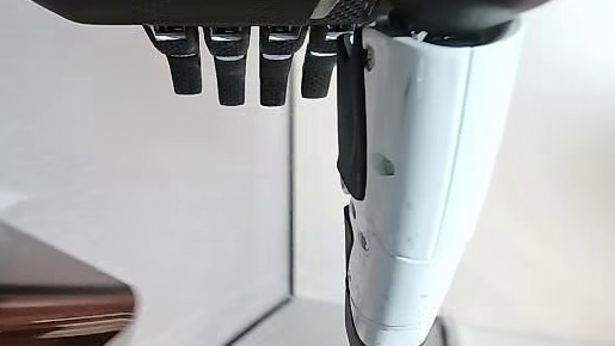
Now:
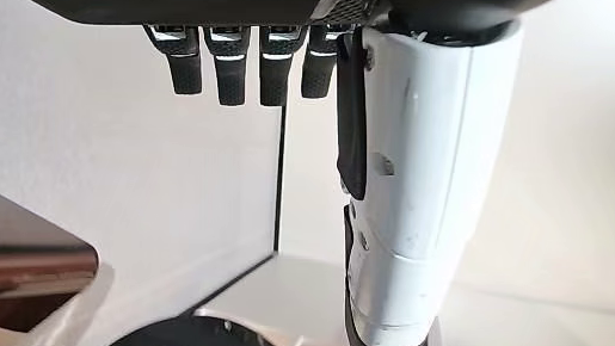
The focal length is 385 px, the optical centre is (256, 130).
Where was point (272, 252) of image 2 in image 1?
[289, 295]
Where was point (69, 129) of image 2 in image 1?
[98, 176]
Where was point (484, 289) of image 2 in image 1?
[509, 330]
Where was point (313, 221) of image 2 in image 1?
[329, 262]
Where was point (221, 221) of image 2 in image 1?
[238, 264]
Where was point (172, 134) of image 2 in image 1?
[191, 178]
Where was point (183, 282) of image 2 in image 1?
[202, 327]
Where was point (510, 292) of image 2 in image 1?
[536, 333]
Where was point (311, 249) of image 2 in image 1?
[328, 292]
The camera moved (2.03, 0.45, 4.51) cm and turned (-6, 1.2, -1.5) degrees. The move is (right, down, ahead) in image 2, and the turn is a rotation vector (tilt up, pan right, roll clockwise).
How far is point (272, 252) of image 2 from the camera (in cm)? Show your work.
Same point in image 1: (289, 295)
Lens distortion: small
Corrected for the turn = (289, 295) rotated by (6, -1.2, 1.5) degrees = (276, 250)
Disparity in x = 276 - 272 = 4 px, too small to triangulate
Depth ~ 160.3 cm
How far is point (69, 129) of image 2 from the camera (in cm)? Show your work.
Same point in image 1: (98, 176)
Lens distortion: small
Corrected for the turn = (98, 176) rotated by (6, -1.2, 1.5) degrees = (89, 131)
Disparity in x = 89 - 69 = 20 px
Pixels from centre = 89 - 256 = -167 px
Depth = (focal length * move right - pixels from centre * move ahead) / disparity = (385 * 2.03 - (-167) * 4.51) / 20 = (781.55 - (-753.17)) / 20 = 1534.72 / 20 = 76.7 cm
